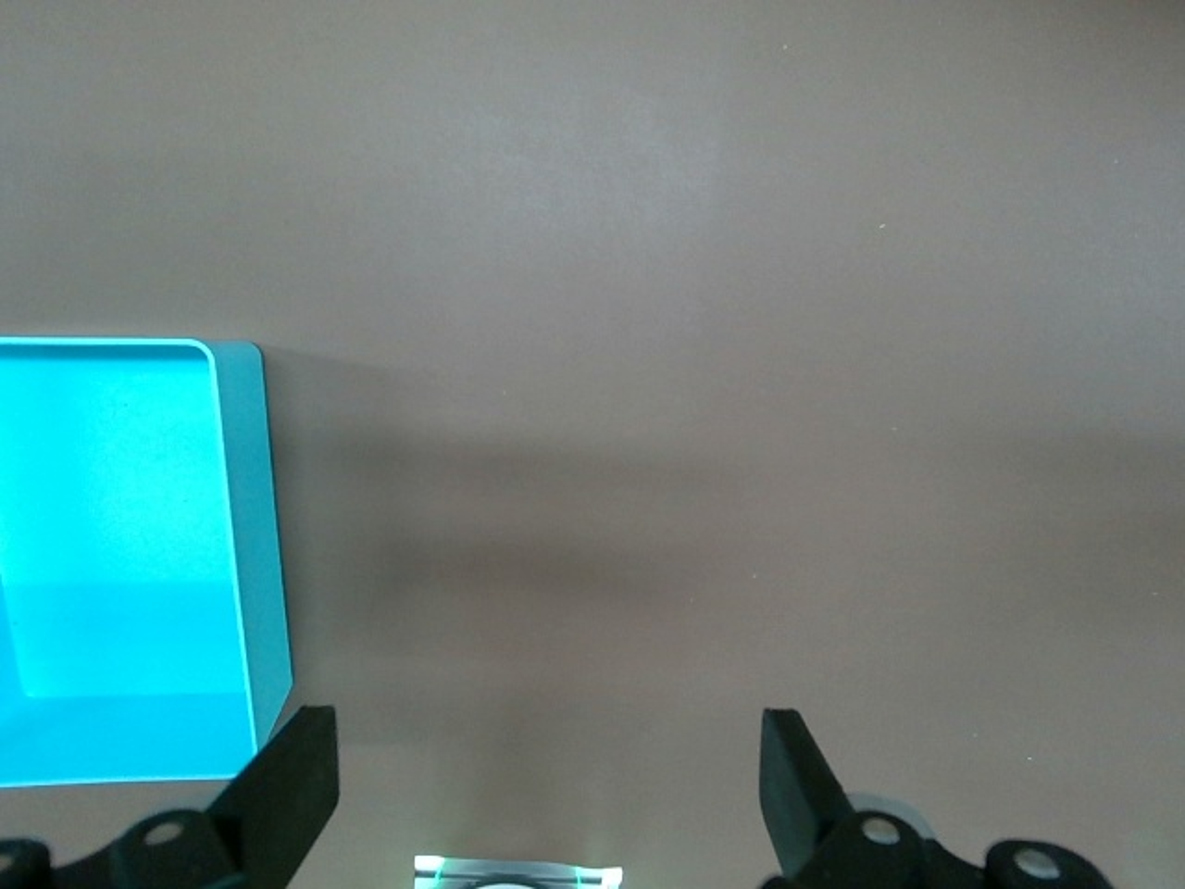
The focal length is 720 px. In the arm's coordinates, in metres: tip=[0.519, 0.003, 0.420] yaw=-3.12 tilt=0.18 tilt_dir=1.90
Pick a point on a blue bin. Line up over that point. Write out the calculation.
Blue bin: pixel (250, 538)
Going straight down, the gripper lands at: (555, 396)
Gap right in the image ≈ -0.225 m
Gap up in the image ≈ -0.084 m
Image right, in the arm's axes = (cos(yaw), sin(yaw)) = (cos(-3.12), sin(-3.12)) = (-1.000, -0.022)
Image up, in the arm's axes = (-sin(yaw), cos(yaw)) = (0.022, -1.000)
Move = gap right × image right + gap up × image up = -0.225 × (-1.000, -0.022) + (-0.084) × (0.022, -1.000) = (0.223, 0.089) m
Target = tip + move = (0.519, 0.003) + (0.223, 0.089) = (0.742, 0.092) m
Length of the move = √(0.223² + 0.089²) = 0.240 m
Lined up already (within 0.02 m)? 0.240 ≥ 0.02, so no
